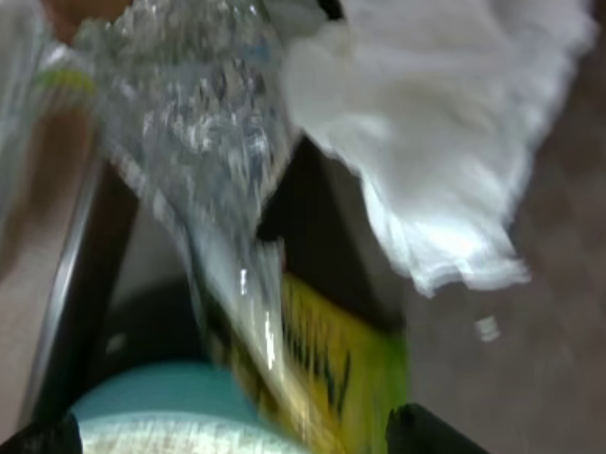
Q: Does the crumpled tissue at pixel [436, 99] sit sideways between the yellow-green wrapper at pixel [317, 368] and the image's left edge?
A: No.
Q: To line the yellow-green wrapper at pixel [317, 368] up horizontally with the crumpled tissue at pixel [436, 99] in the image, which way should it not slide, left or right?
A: Left.
